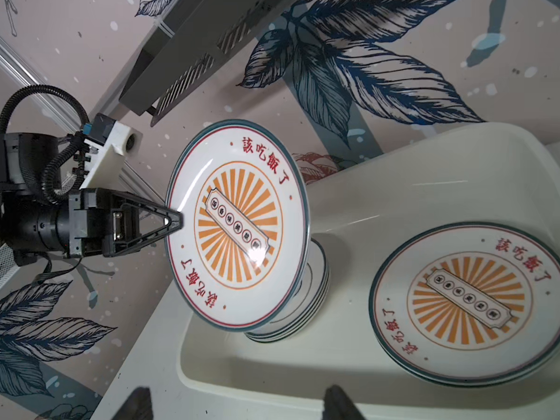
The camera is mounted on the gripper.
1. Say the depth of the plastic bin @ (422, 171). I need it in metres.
That's 0.471 m.
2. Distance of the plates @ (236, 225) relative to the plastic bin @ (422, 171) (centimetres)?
roughly 30.1 cm
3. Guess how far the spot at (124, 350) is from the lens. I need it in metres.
Roughly 0.782 m.
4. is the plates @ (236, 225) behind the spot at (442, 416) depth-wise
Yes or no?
yes
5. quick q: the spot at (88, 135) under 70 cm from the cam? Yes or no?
yes
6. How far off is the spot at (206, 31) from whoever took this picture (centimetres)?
The camera is 33.4 cm from the spot at (206, 31).
